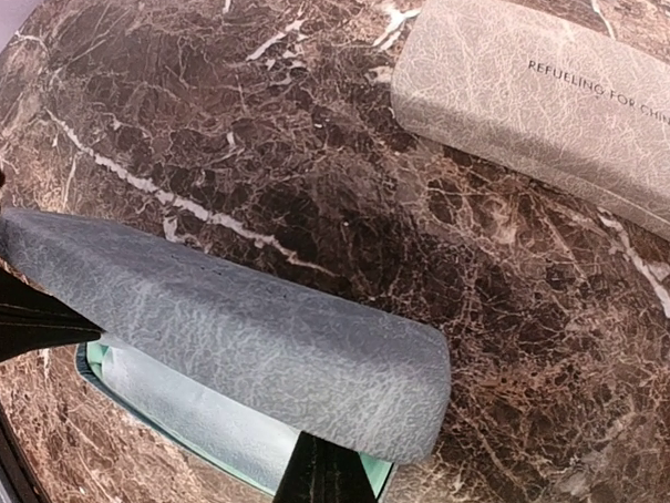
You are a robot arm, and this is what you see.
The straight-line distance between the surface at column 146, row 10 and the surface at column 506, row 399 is 34.3cm.
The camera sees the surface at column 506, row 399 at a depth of 12.9cm.
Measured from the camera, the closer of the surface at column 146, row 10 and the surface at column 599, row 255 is the surface at column 599, row 255.
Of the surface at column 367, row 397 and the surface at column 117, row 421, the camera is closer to the surface at column 367, row 397.
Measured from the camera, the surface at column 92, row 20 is 25.5cm away.
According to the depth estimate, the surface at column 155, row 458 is 15.5cm from the camera.
